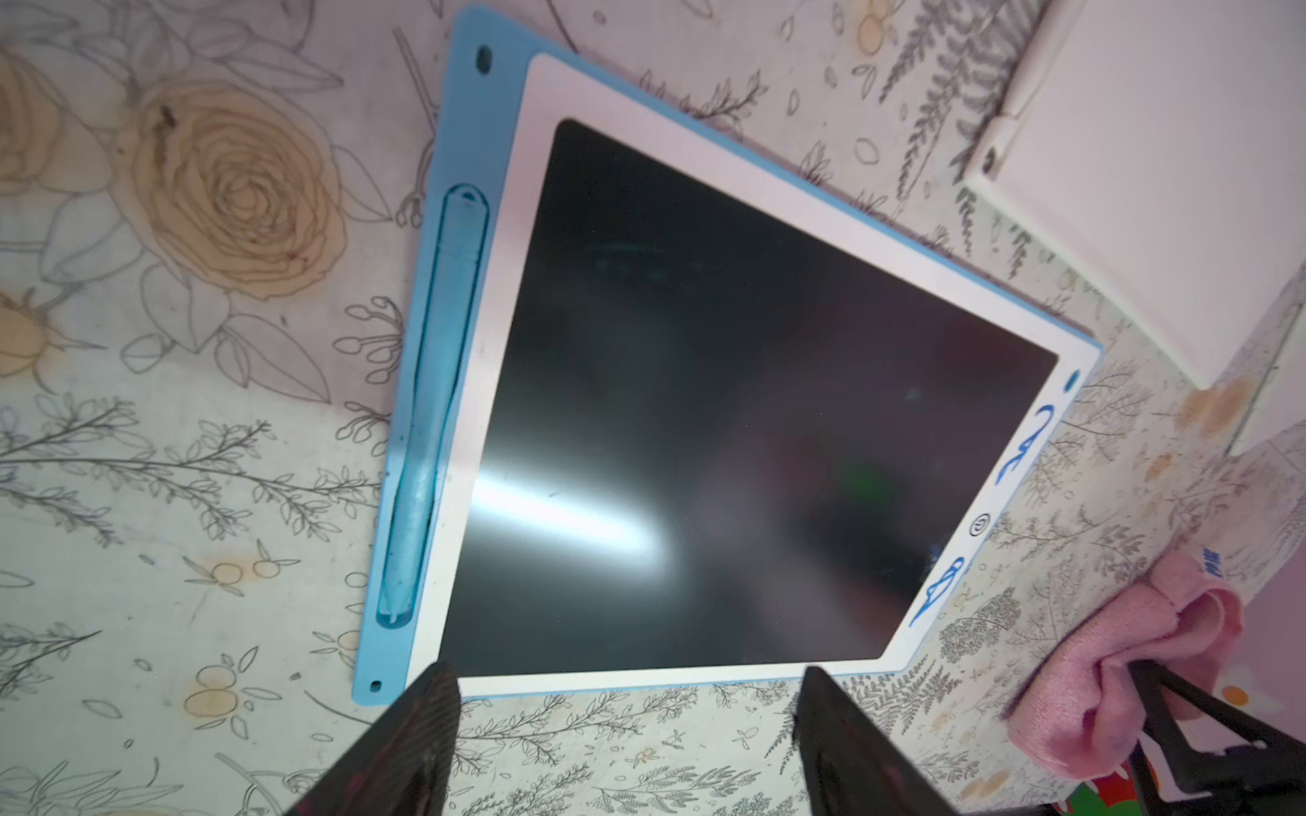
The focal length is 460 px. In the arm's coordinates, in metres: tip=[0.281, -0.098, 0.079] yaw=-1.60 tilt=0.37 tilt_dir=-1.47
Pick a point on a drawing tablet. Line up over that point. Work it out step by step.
Drawing tablet: pixel (743, 397)
Where the gripper would land: (568, 500)
Gap right in the picture ≈ 0.062 m
Gap up in the picture ≈ 0.027 m
Picture right, in the arm's axes = (cos(yaw), sin(yaw)) = (cos(-1.60), sin(-1.60)) = (-0.029, -1.000)
Picture up, in the arm's axes = (-sin(yaw), cos(yaw)) = (1.000, -0.029)
Move = gap right × picture right + gap up × picture up = 0.062 × (-0.029, -1.000) + 0.027 × (1.000, -0.029) = (0.025, -0.063) m
Goal = tip + move = (0.281, -0.098) + (0.025, -0.063) = (0.306, -0.161) m
Length of the move = √(0.025² + (-0.063)²) = 0.068 m
Already lined up (within 0.02 m)? 0.068 ≥ 0.02, so no
